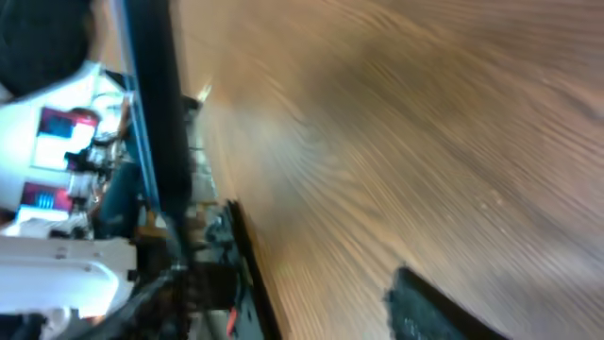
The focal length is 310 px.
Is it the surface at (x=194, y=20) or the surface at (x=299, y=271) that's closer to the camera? surface at (x=299, y=271)
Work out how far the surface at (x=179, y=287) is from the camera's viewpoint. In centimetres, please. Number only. 8.1
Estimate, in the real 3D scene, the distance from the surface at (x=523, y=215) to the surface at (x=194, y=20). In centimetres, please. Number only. 84.2
